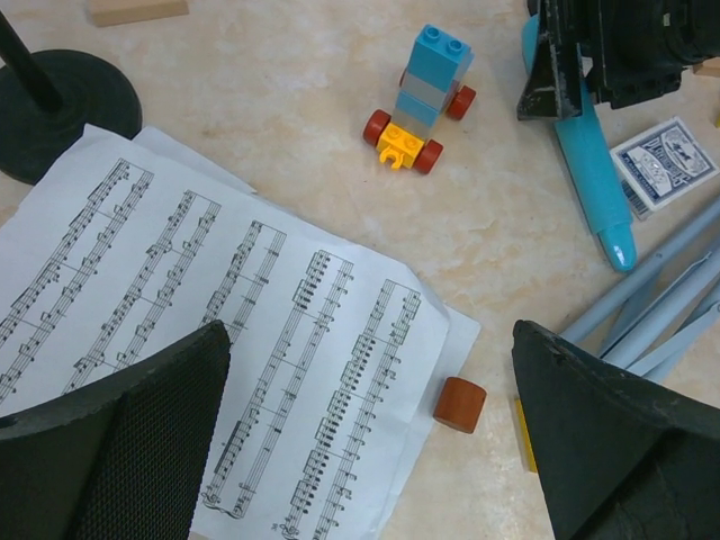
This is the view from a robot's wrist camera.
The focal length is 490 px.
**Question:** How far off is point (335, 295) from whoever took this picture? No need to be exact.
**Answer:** 14 inches

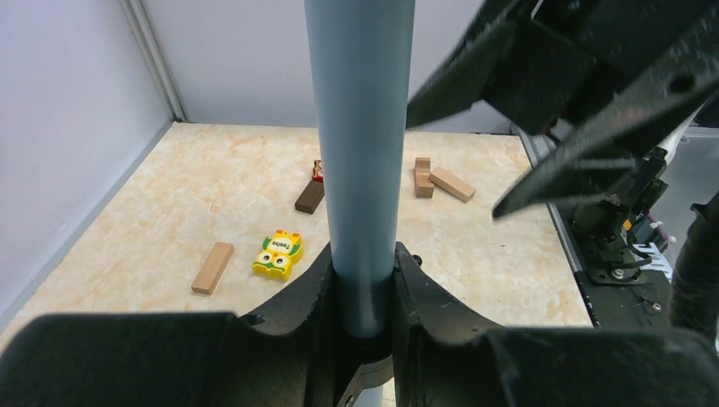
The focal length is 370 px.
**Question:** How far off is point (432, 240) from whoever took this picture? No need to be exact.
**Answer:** 21 inches

